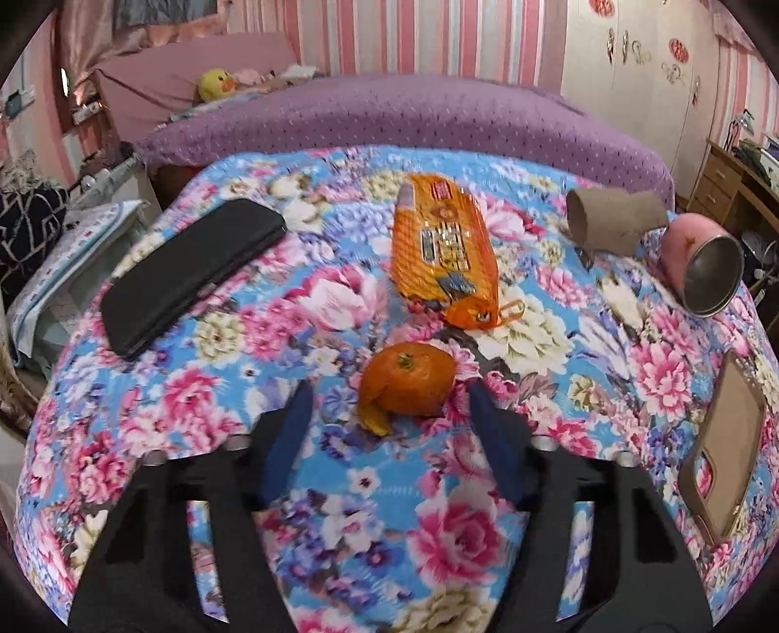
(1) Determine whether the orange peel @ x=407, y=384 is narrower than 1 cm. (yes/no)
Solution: No
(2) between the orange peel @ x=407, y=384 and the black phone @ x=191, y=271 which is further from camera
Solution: black phone
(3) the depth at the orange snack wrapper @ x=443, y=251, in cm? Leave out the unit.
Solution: 18.8
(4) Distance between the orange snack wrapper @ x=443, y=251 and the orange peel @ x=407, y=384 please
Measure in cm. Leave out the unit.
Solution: 10.5
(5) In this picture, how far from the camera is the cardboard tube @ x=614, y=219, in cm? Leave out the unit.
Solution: 16.6
